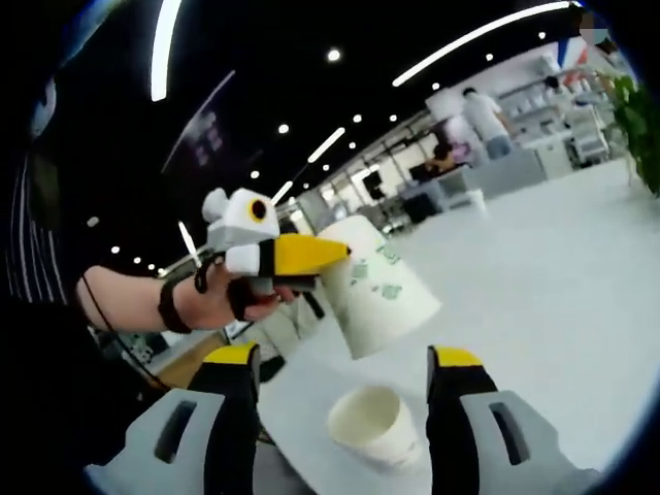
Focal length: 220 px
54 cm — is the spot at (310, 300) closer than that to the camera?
no
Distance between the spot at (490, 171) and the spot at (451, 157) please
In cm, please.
about 127.2 cm
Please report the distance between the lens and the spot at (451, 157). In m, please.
about 1.943 m
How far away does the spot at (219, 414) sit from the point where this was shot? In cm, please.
about 4.7 cm
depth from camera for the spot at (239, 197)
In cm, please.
about 21.0 cm
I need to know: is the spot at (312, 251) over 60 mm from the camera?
yes
